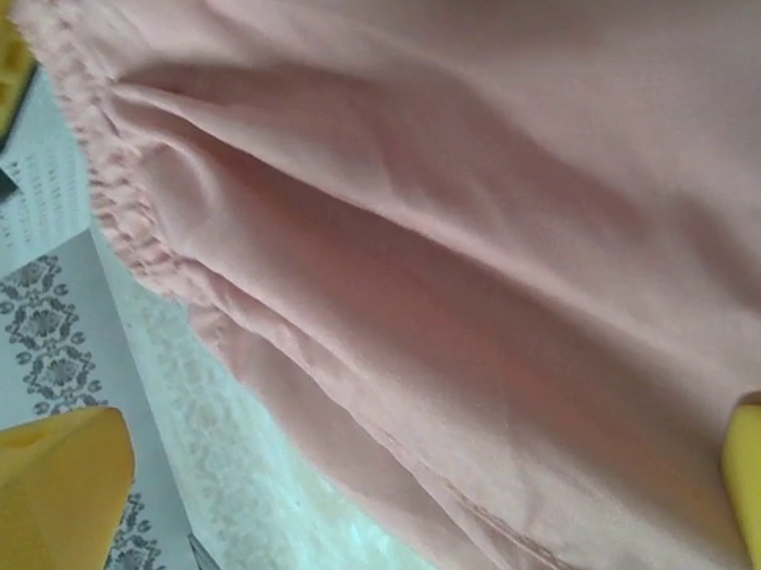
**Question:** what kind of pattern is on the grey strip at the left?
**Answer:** it has a dark, ornate floral pattern running along it.

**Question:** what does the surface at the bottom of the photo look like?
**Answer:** it's a pale, shiny surface with a greenish tint and a faint mottled pattern.

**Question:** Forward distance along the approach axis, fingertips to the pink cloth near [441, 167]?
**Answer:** 1.6 inches.

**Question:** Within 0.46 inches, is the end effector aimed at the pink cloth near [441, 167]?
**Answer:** Nope.

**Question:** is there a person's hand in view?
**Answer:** no, there isn't one

